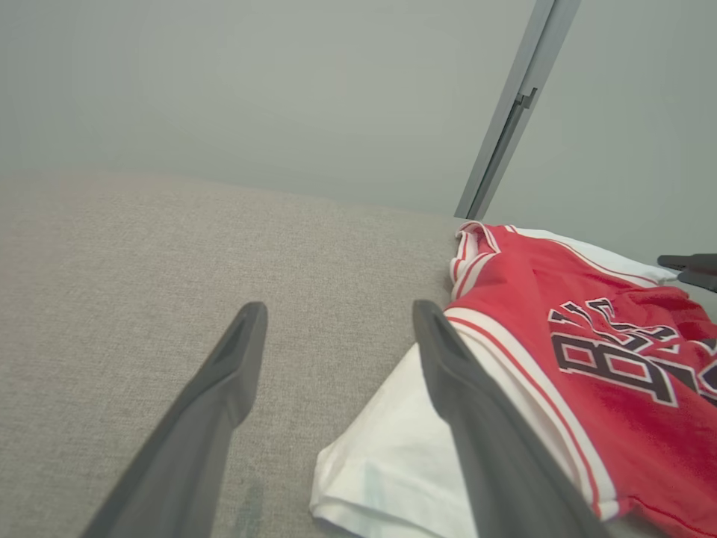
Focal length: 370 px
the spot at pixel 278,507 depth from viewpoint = 14.8 cm
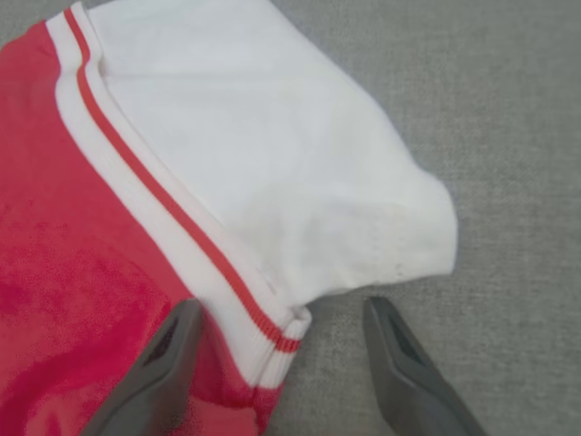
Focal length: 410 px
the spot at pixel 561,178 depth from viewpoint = 9.8 cm
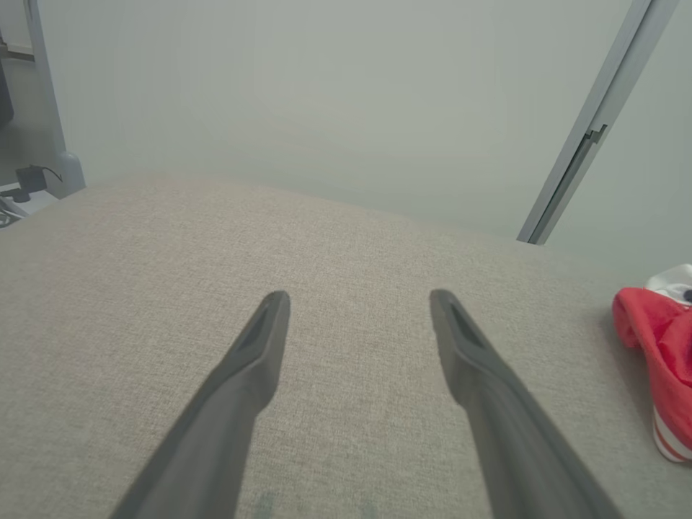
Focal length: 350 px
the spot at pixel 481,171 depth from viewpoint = 69.4 cm
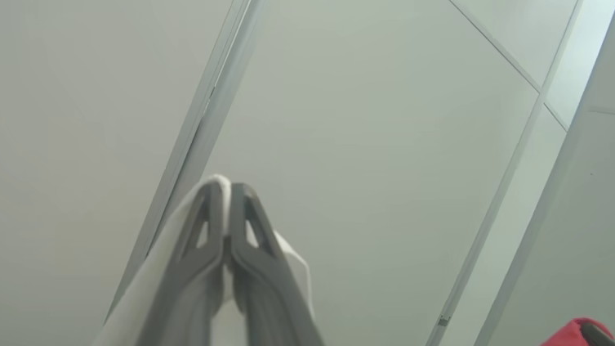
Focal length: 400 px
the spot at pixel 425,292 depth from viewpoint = 123.8 cm
